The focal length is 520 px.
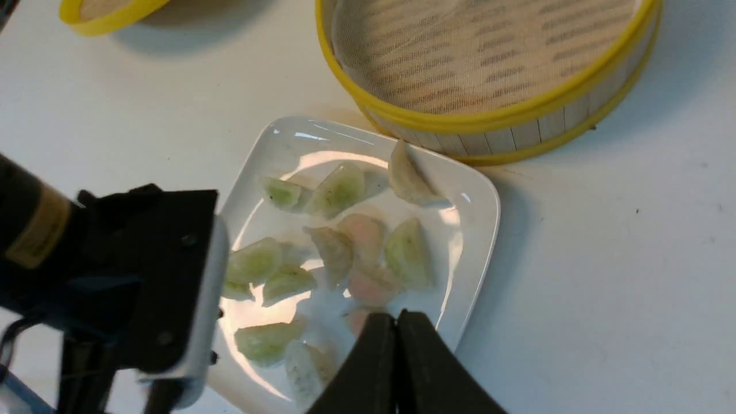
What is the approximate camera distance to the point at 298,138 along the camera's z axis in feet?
1.505

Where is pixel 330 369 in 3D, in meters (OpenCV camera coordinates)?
(-0.036, 0.114, 0.388)

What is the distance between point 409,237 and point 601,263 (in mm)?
134

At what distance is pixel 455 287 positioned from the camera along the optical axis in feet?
1.249

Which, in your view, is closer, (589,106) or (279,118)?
(589,106)

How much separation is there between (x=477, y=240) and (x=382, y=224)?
79 millimetres

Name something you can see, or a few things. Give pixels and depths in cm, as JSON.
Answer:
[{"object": "basket", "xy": [488, 63], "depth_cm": 40.5}]

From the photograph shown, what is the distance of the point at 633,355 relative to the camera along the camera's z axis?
0.337m

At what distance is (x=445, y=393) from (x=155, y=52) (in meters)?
0.599

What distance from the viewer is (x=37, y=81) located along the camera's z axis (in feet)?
2.096

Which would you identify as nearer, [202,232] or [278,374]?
[202,232]

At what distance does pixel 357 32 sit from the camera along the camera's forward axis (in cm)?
45.3

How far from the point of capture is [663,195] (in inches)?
14.18

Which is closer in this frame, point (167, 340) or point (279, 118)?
point (167, 340)

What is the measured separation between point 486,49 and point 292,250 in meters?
0.225

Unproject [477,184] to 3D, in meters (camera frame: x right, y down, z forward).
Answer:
(0.072, -0.023, 0.382)

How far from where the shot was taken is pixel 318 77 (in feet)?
1.615

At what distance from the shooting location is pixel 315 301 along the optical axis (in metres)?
0.416
